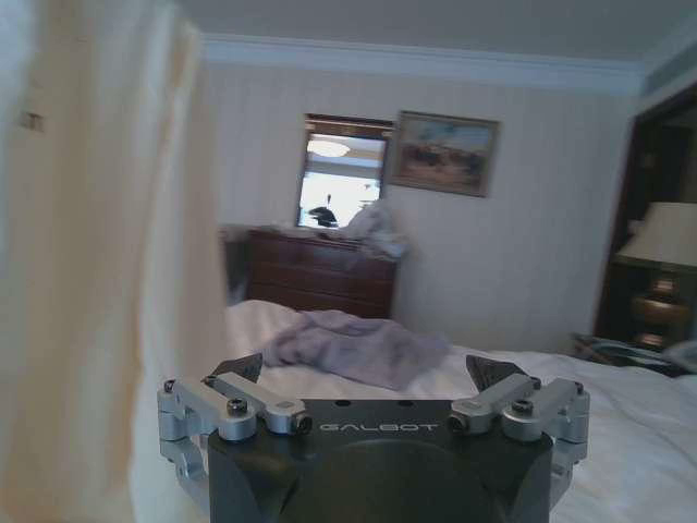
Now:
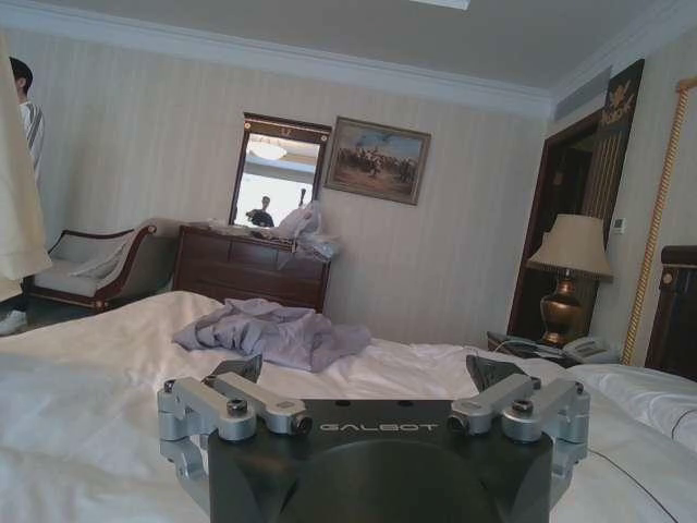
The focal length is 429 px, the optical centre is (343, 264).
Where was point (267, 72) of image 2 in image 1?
[327, 71]
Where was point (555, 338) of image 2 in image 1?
[655, 340]
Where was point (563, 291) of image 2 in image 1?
[660, 288]
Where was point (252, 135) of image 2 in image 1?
[313, 135]
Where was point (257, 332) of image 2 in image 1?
[336, 348]
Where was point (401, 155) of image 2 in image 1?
[468, 146]
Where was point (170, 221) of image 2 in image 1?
[239, 226]
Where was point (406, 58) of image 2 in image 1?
[471, 43]
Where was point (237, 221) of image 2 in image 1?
[303, 222]
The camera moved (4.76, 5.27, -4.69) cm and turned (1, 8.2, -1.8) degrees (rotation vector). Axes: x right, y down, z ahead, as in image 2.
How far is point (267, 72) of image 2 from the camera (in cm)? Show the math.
In image 1: (327, 71)
Lens distortion: small
Without the rotation = (327, 71) rotated by (-1, -8.2, 1.8) degrees = (271, 76)
Disparity in x = 271 - 267 = 4 px, too small to triangulate
Estimated depth: about 358.5 cm
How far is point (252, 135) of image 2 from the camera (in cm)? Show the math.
In image 1: (313, 135)
Lens distortion: small
Without the rotation = (313, 135) rotated by (-1, -8.2, 1.8) degrees = (255, 139)
Disparity in y = 139 - 135 = 4 px, too small to triangulate
Estimated depth: about 356.9 cm
